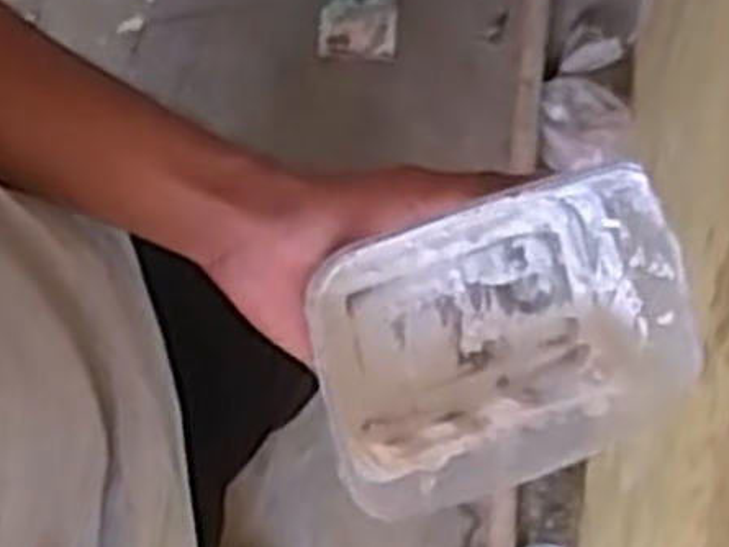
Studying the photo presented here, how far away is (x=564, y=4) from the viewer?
1.59 metres

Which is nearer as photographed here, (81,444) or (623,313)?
(81,444)

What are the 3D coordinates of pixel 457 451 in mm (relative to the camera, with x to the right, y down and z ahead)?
(41, 79, 585)

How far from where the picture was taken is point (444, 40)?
160.1cm

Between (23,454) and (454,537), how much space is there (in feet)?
3.38

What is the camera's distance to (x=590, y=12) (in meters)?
1.60

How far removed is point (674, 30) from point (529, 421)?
3.334ft

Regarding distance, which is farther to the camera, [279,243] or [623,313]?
[623,313]

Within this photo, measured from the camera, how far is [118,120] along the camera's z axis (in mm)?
518

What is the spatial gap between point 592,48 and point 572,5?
2.34 inches

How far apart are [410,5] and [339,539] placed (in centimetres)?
65.4

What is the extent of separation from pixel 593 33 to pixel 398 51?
23.5 centimetres

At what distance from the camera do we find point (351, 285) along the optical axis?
0.57 metres

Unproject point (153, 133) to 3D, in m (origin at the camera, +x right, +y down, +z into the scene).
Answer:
(-0.086, -0.057, 0.530)

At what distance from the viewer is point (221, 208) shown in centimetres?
54.9

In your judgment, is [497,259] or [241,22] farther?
[241,22]

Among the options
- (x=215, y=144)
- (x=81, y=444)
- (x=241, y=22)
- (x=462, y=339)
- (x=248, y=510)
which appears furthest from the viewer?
(x=241, y=22)

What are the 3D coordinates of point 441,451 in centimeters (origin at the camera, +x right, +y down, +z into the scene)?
(3.4, 7.9, 58.3)

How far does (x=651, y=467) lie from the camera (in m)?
1.11

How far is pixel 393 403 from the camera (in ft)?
1.96

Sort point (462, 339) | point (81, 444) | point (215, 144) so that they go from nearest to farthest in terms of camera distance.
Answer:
point (81, 444), point (215, 144), point (462, 339)

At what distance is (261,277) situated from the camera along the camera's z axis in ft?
1.85

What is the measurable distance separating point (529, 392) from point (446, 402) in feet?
0.13
